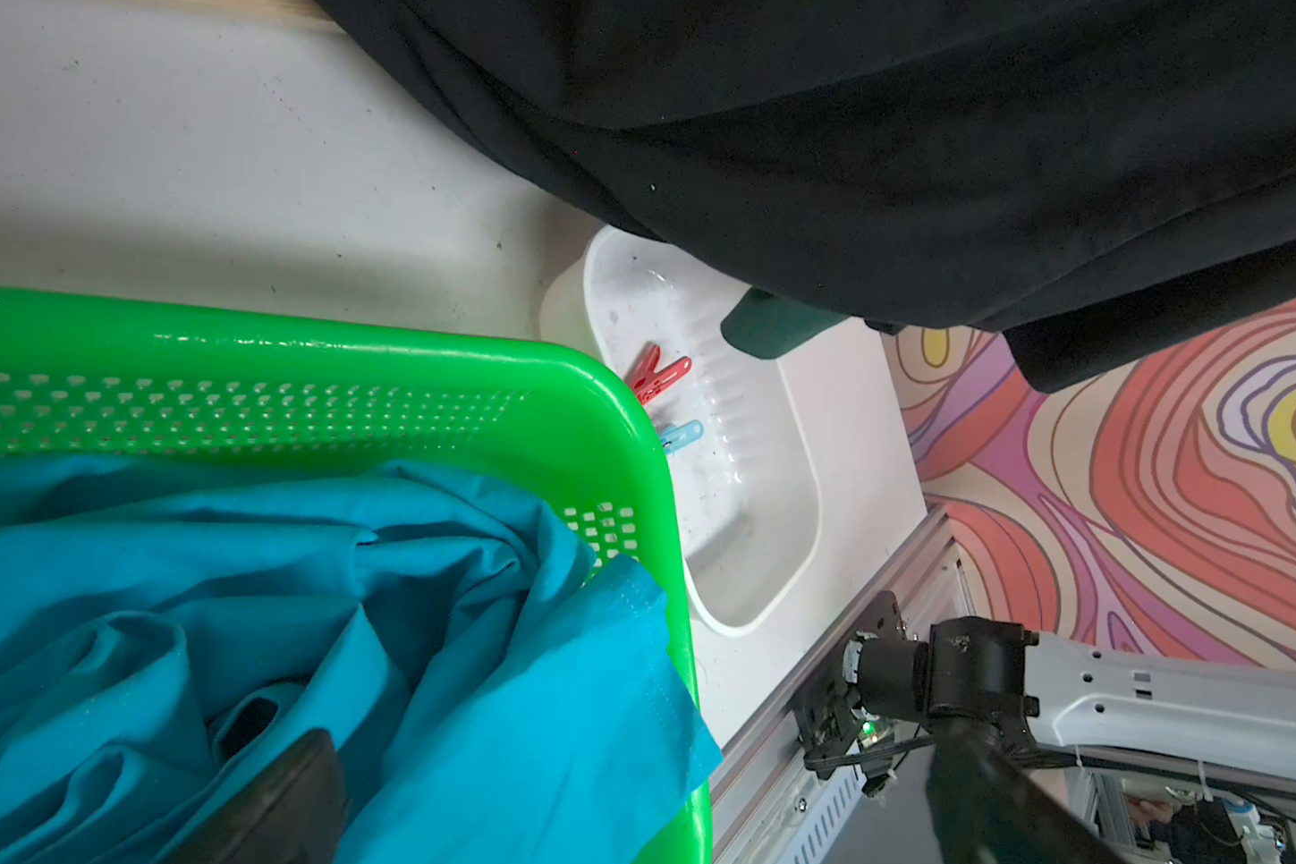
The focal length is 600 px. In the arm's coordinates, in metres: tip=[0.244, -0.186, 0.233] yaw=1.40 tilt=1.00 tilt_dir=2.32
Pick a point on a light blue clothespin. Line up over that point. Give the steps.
Light blue clothespin: pixel (690, 436)
Spot straight below the gripper: (350, 686)
Offset right in the picture ≈ 0.233 m
Offset up in the picture ≈ 0.125 m
Picture right, in the arm's axes = (cos(yaw), sin(yaw)) = (cos(1.40), sin(1.40)) = (0.170, 0.985)
Picture up, in the arm's axes = (-sin(yaw), cos(yaw)) = (-0.985, 0.170)
Move = offset right * picture right + offset up * picture up = 0.233 * (0.170, 0.985) + 0.125 * (-0.985, 0.170) = (-0.084, 0.251) m
Goal = tip + move = (0.244, -0.186) + (-0.084, 0.251) = (0.160, 0.065) m
Distance to move = sqrt((-0.084)^2 + 0.251^2) = 0.265 m
Lined up before the move (within 0.02 m)? 0.265 >= 0.02, so no
